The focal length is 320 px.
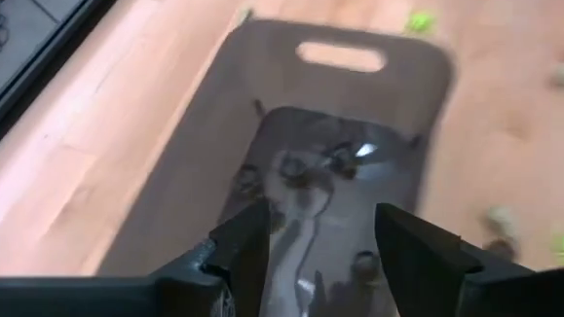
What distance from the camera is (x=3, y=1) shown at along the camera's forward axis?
6.824ft

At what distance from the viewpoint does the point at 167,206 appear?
18.0 centimetres

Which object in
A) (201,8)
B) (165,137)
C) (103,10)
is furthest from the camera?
(103,10)

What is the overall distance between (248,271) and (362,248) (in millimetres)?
151

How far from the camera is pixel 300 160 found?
23.8cm

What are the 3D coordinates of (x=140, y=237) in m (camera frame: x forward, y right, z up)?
(0.165, -0.074, -0.042)

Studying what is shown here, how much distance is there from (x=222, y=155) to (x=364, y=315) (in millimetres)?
139

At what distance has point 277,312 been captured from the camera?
0.657 feet

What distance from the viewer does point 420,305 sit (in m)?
0.073

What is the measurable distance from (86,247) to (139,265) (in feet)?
0.360

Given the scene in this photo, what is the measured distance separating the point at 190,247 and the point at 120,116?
0.164m

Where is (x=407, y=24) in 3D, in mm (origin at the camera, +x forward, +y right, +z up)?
(291, 117, 125)

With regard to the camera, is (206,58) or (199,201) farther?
(206,58)

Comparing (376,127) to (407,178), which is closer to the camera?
(407,178)

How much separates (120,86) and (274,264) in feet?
0.784

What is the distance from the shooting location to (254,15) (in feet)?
1.090

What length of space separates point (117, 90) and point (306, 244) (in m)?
0.243

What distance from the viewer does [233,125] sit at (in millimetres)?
228

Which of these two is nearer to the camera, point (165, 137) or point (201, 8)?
point (165, 137)

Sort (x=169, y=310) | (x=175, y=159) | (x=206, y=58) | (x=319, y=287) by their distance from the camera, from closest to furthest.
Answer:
(x=169, y=310)
(x=175, y=159)
(x=319, y=287)
(x=206, y=58)

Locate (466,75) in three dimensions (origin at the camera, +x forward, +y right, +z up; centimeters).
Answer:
(25.6, 15.2, 6.9)

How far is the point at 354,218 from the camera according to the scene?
0.717 feet

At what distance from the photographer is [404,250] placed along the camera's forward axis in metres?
0.080
